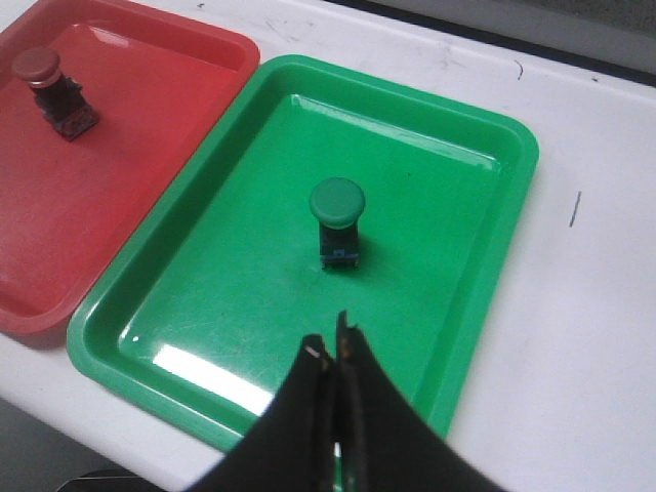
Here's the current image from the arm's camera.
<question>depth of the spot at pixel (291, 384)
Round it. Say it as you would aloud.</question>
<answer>Nine centimetres</answer>
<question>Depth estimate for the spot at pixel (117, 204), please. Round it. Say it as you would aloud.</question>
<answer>Forty-three centimetres</answer>
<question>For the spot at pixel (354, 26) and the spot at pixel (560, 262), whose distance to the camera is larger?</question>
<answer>The spot at pixel (354, 26)</answer>
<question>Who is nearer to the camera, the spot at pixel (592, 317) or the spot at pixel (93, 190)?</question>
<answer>The spot at pixel (592, 317)</answer>
